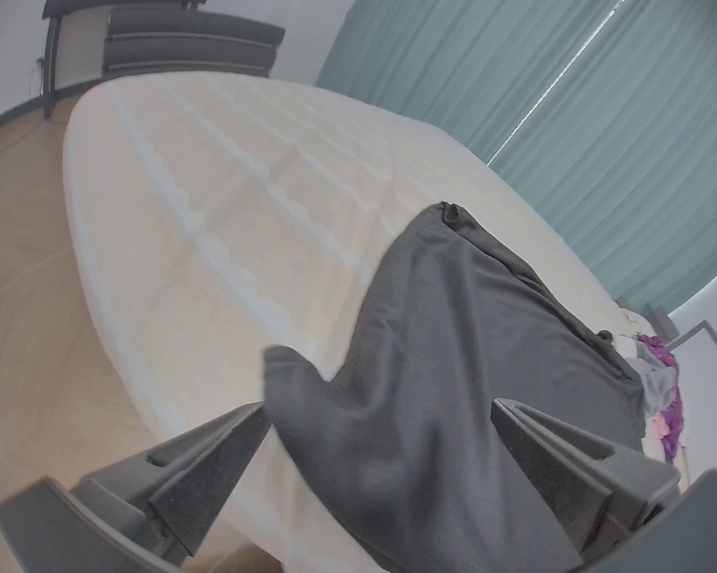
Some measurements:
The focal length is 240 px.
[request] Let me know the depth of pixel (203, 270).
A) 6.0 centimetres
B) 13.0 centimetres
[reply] B
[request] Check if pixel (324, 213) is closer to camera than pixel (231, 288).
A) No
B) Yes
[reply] A
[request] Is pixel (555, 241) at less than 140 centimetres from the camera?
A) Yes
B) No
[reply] A
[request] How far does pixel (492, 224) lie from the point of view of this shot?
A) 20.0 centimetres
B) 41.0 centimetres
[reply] B
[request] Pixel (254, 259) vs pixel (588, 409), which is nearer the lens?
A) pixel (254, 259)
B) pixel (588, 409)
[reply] A
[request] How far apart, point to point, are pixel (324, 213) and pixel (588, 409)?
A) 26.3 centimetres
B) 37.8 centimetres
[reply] B
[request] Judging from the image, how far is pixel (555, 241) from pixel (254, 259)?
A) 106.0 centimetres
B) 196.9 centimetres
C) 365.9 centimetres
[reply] A
